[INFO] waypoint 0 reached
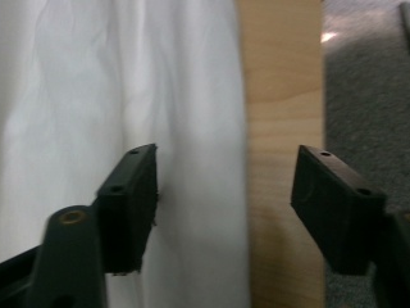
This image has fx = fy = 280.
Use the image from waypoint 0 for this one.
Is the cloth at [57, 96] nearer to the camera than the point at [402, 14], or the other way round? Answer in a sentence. Pretty sure it's the cloth at [57, 96].
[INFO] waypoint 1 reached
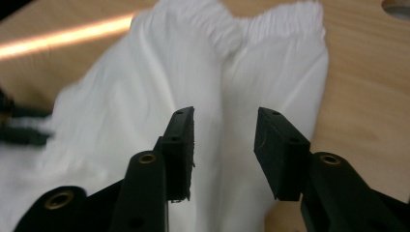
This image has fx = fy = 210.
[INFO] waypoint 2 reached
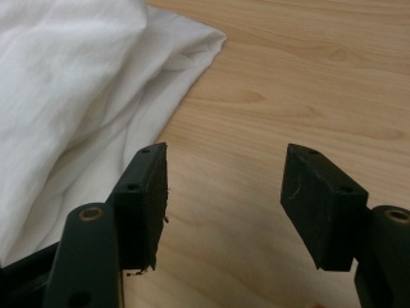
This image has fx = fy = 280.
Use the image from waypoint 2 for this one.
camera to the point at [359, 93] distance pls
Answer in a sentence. The point at [359, 93] sits about 18.4 cm away.
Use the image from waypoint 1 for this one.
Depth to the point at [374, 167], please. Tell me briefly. Estimated at 14.9 cm.
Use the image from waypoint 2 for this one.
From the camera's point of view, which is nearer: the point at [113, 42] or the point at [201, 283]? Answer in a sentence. The point at [201, 283] sits closer.
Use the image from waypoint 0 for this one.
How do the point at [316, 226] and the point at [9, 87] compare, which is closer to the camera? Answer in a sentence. The point at [316, 226] is closest.
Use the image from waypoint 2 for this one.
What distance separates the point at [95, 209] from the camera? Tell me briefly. 7.1 cm.
